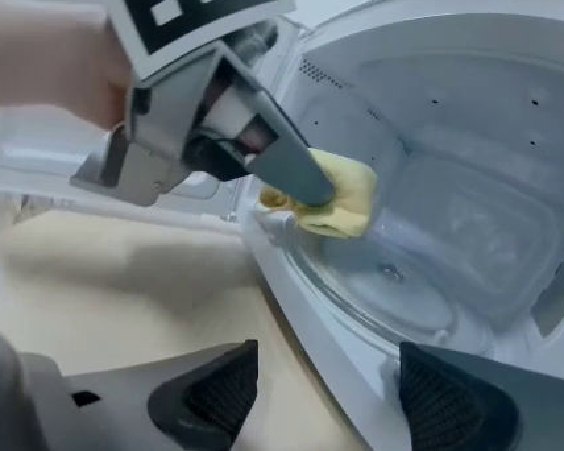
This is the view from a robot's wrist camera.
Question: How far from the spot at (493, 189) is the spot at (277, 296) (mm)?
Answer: 312 mm

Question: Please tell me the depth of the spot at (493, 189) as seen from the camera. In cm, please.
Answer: 18.0 cm

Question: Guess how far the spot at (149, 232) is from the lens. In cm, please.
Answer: 20.5 cm

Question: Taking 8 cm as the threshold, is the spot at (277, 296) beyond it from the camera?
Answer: yes

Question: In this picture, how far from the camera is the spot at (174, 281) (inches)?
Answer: 6.3 in

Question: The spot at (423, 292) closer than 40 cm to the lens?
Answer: yes

